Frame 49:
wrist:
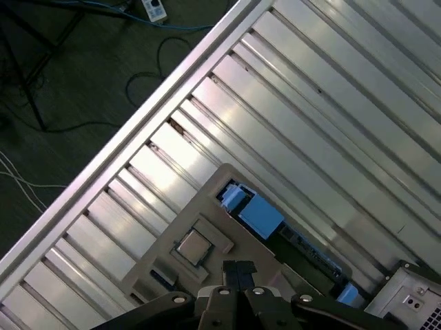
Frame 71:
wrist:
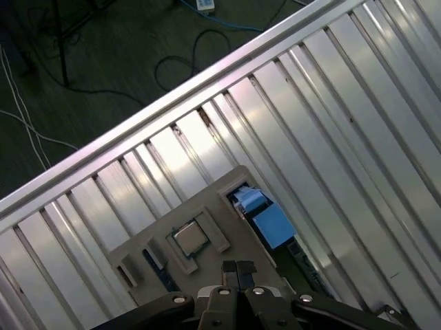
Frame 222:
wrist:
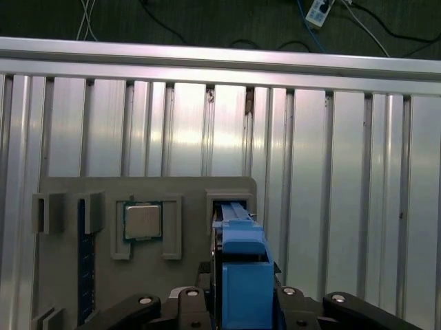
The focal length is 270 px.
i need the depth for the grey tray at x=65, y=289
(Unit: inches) About 10 inches.
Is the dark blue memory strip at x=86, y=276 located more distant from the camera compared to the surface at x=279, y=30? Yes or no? No.
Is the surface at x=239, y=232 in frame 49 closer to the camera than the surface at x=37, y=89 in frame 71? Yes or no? Yes.
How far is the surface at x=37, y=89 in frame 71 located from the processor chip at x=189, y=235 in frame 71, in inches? About 49 inches.
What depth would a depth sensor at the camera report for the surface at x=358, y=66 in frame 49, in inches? About 14 inches.
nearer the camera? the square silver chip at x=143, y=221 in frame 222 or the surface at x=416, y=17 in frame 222 The square silver chip at x=143, y=221 in frame 222.
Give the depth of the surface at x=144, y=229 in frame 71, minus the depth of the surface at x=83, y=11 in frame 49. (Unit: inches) -29 inches.
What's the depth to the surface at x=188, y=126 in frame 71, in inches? About 14 inches.
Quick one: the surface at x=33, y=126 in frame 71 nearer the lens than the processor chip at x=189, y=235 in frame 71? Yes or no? No.
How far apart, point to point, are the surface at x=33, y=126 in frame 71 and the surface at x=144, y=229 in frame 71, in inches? About 45 inches.
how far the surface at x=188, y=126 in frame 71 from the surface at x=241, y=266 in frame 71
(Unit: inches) About 9 inches.
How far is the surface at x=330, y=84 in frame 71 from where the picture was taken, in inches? About 14 inches.
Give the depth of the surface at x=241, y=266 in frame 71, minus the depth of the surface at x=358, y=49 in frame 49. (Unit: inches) -8 inches.
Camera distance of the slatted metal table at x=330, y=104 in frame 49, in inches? About 14 inches.
